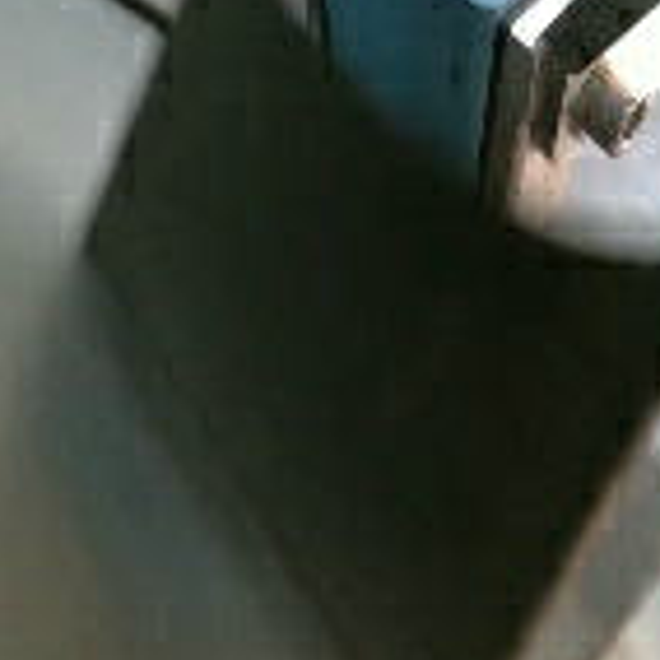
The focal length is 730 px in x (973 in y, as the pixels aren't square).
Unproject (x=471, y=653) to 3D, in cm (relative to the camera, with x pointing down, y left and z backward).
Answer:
(3.5, -2.1, -10.7)

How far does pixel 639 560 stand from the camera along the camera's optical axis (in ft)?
0.569

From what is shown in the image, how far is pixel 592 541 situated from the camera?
3.94 inches

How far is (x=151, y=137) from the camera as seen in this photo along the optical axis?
0.162 metres

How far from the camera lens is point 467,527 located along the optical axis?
109mm

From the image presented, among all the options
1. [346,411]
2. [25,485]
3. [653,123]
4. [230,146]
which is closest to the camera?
[25,485]

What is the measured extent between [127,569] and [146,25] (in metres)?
0.369

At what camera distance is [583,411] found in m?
0.100

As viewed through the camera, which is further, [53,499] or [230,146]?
[230,146]

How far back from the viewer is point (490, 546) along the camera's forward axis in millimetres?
107

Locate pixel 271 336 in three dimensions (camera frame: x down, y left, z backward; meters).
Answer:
(0.001, 0.010, -0.136)

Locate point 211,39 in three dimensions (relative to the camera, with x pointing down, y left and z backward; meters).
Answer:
(-0.046, 0.025, -0.152)

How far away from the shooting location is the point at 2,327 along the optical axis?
0.127 metres

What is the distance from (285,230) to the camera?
13.6 cm

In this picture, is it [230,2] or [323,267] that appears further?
[230,2]

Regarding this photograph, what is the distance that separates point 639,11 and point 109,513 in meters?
0.093

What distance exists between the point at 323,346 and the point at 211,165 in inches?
1.63

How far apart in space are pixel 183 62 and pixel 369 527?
3.38 inches

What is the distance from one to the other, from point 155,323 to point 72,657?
0.242 feet

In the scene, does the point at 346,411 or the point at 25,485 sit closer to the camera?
the point at 25,485

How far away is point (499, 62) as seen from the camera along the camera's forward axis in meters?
0.107

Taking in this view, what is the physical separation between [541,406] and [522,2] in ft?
0.147

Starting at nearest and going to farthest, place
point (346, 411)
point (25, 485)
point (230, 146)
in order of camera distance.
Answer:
point (25, 485) < point (346, 411) < point (230, 146)
